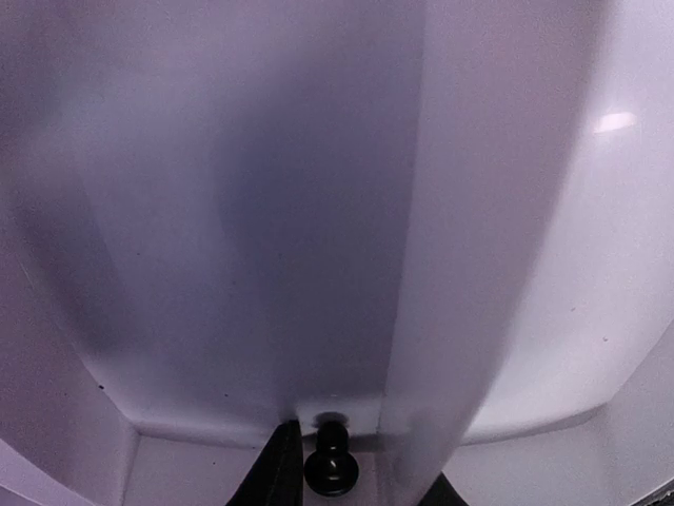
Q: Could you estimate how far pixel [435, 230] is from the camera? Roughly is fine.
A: approx. 2 in
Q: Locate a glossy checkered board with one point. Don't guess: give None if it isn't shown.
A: None
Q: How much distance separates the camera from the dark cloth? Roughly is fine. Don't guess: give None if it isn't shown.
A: None
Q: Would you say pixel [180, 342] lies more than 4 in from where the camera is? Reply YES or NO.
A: NO
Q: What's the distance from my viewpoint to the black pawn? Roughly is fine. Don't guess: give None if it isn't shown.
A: approx. 3 in
